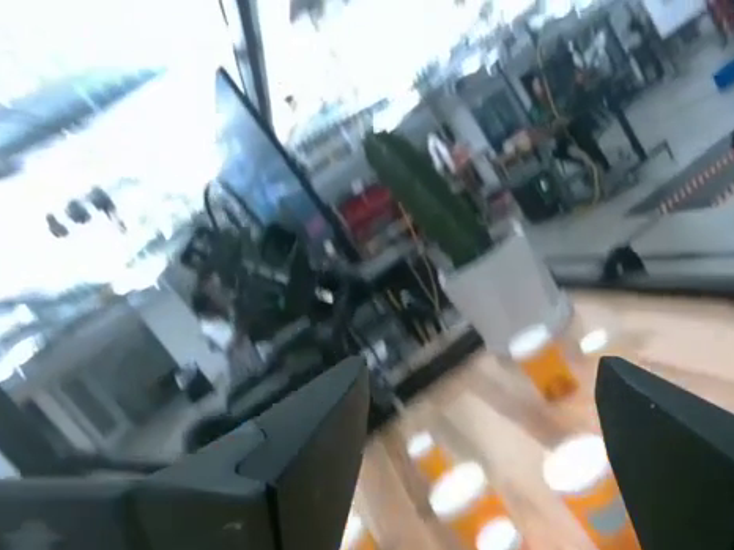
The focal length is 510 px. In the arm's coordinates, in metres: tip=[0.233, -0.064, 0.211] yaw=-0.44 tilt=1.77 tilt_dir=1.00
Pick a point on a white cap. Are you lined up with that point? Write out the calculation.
White cap: at (575, 465)
Where the gripper would land, going straight down: below the image
Offset right in the image ≈ -0.002 m
Offset up in the image ≈ 0.192 m
Image right, in the arm's axes = (cos(yaw), sin(yaw)) = (cos(-0.44), sin(-0.44)) = (0.905, -0.426)
Image up, in the arm's axes = (-sin(yaw), cos(yaw)) = (0.426, 0.905)
Move = offset right · image right + offset up · image up = -0.002 · (0.905, -0.426) + 0.192 · (0.426, 0.905) = (0.080, 0.175) m
New position = tip + move = (0.233, -0.064) + (0.080, 0.175) = (0.313, 0.111) m
Distance to move = √(0.080² + 0.175²) = 0.192 m
Lined up (within 0.02 m)? 0.192 ≥ 0.02, so no
